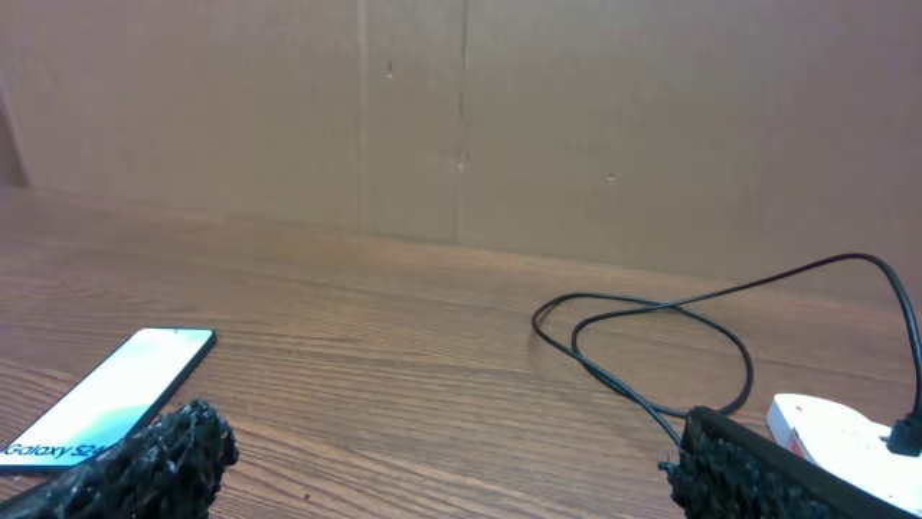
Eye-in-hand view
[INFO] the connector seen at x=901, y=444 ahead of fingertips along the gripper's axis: 0.13 m
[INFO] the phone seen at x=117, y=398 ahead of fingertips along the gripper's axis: 0.20 m
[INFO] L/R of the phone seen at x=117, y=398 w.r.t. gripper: left
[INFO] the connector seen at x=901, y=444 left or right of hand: right
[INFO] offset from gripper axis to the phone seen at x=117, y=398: 0.26 m left / 0.17 m down
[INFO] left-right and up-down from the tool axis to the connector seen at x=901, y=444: 0.26 m right / 0.14 m down
